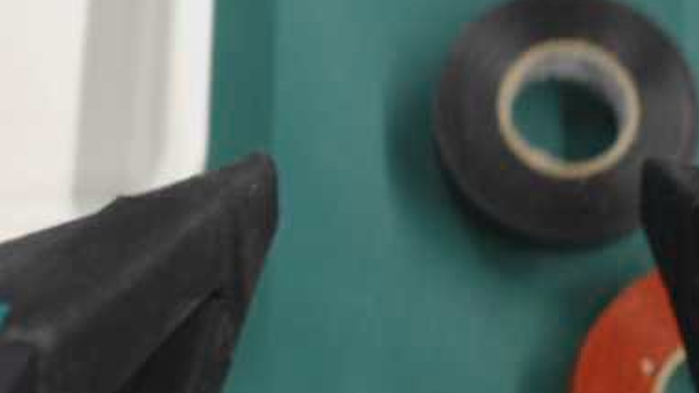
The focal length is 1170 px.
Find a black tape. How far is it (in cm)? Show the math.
Location: (594, 209)
Edges: (485, 214), (638, 13)
Apparent size = √((638 - 485)² + (214 - 13)²) = 253 px
Actual size ≈ 6.9 cm
Depth = focal length · actual size / apparent size = 1170 · 6.9 / 253 = 31.9 cm
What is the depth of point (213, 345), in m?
0.142
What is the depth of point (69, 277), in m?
0.109
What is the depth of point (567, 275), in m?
0.309
